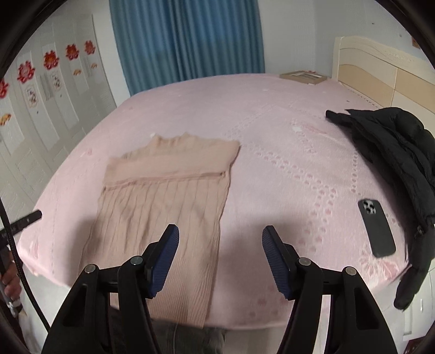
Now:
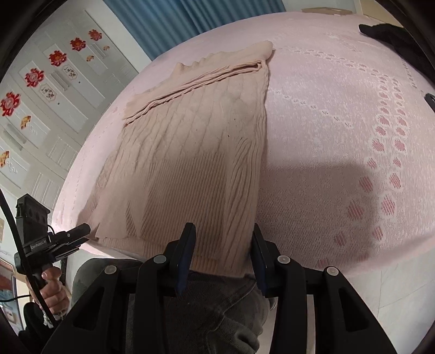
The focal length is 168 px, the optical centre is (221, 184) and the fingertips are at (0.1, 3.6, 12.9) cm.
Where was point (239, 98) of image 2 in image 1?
[203, 215]
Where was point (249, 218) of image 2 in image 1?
[206, 298]
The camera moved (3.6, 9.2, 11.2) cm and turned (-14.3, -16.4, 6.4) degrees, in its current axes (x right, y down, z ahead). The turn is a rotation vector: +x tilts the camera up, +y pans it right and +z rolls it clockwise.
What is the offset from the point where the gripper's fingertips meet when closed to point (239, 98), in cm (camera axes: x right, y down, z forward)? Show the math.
Match in image 1: (203, 215)
Lens distortion: too large to triangulate
Depth by eye ≈ 21.5 cm
Right of the camera ≈ 2.7 cm
Down from the camera ≈ -12.3 cm
Offset = (right, down, depth) - fingertips = (2.7, -12.3, 21.5) - (0.1, 3.6, 12.9) = (2.6, -15.9, 8.6) cm
Between the fingers? no
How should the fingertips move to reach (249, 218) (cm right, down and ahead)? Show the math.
Match in image 1: (206, 298)
Lens distortion: too large to triangulate
Depth by eye ≈ 12.0 cm
Right of the camera = (x - centre x) · depth / focal length = (249 - 221) · 12.0 / 168 = 2.0 cm
Down from the camera = (y - centre y) · depth / focal length = (218 - 184) · 12.0 / 168 = 2.4 cm
Offset = (right, down, depth) - fingertips = (2.0, 2.4, 12.0) - (0.1, 3.6, 12.9) = (1.9, -1.2, -0.9) cm
Between the fingers? maybe
